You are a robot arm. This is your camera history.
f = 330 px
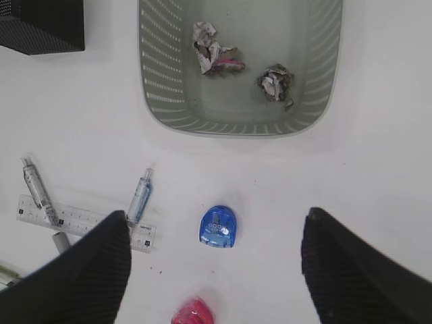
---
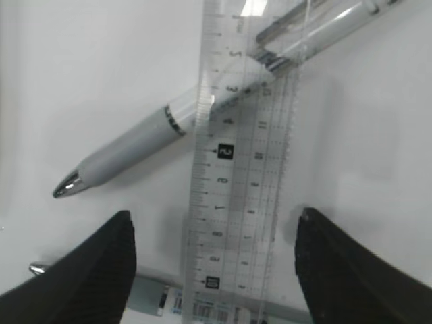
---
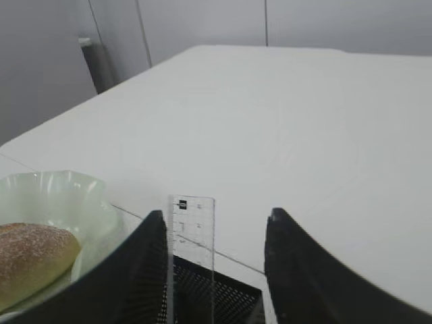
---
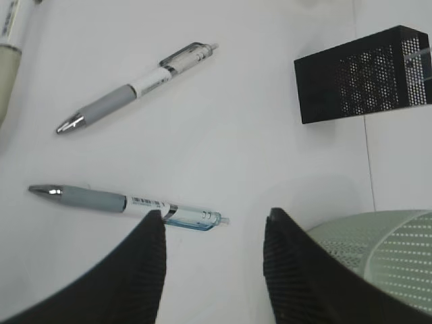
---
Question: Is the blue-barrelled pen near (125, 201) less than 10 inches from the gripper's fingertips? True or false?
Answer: True

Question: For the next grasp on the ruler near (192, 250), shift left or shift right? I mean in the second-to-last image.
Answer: Left

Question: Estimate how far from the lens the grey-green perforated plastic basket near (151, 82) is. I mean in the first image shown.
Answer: Approximately 11 inches

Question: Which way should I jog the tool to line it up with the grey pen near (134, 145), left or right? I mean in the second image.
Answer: Left

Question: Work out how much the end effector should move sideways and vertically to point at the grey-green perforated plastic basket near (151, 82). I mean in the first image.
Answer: Left: 2 inches / up: 0 inches

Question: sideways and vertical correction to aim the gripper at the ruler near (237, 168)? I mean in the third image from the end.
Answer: Right: 0 inches / up: 1 inch

